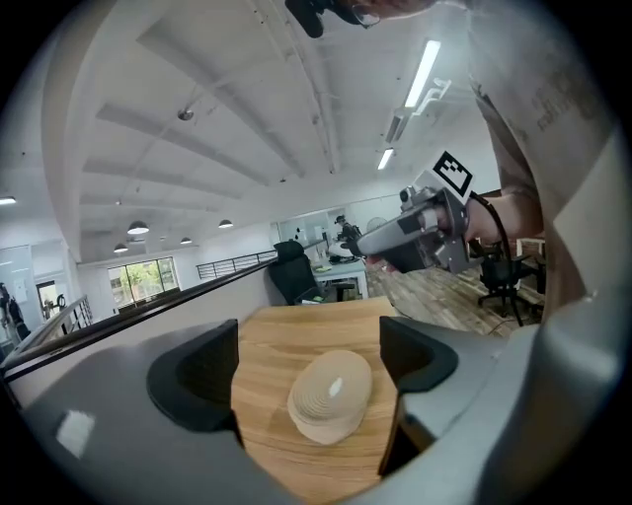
Along the viewing direction, how far away is the point at (368, 181)?
5.15 m
Figure out whether the point at (371, 137) or the point at (365, 224) is nearer the camera.
the point at (371, 137)
depth of the point at (314, 138) relative to the point at (337, 277), how much more
1.85 m
Ranking the point at (376, 287) and the point at (354, 245) by distance from the camera, which comes out farther?
the point at (376, 287)
The point at (354, 245) from the point at (376, 287), distance?
2.94 m
